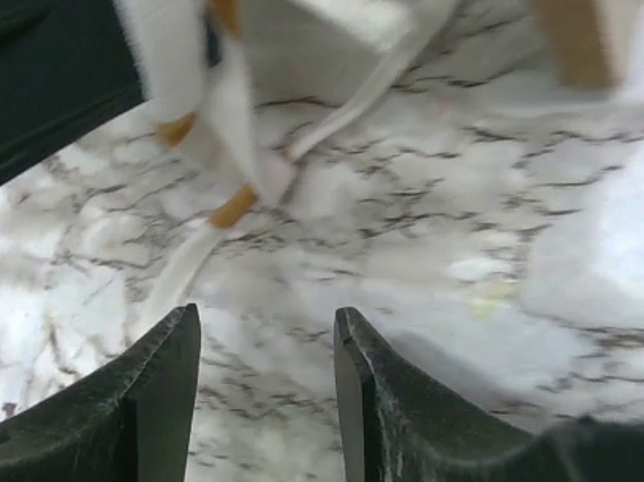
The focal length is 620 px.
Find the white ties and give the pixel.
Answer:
(238, 161)

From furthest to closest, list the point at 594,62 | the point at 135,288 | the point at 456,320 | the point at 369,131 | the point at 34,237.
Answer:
the point at 34,237 > the point at 135,288 > the point at 369,131 > the point at 456,320 > the point at 594,62

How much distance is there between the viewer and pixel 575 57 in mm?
133

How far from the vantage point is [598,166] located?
14.6 cm

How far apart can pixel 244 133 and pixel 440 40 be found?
0.212 feet

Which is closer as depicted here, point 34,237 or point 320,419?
point 320,419

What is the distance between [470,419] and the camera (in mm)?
82

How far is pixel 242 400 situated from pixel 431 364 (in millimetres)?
57

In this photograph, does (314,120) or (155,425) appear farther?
(314,120)

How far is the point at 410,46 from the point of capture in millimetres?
177

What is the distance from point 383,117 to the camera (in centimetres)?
17.7

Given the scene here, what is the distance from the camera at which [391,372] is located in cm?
10.2

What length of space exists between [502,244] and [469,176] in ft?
0.07

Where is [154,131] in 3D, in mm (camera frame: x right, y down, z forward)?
(-61, -39, 221)

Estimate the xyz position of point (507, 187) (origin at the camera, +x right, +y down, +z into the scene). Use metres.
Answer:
(0.046, -0.013, 0.156)

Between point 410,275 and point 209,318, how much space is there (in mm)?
66

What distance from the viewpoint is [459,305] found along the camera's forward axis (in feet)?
0.51

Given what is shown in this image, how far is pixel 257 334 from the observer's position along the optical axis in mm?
181
